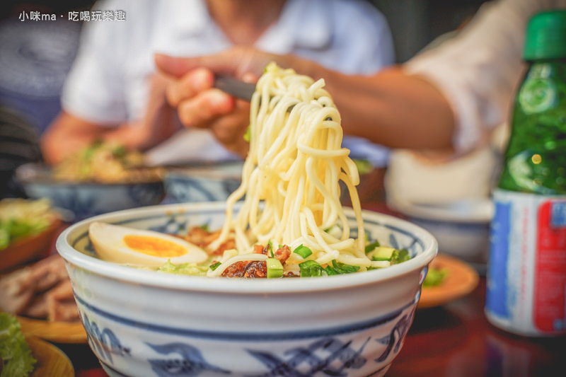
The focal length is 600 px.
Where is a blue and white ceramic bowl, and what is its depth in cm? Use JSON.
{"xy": [88, 193], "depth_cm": 55.6}
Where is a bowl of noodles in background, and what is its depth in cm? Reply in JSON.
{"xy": [95, 182], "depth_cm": 57.7}
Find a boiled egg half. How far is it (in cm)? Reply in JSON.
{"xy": [142, 247], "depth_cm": 31.3}
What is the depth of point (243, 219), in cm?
34.0
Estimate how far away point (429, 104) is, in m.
0.684
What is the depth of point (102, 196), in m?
0.557
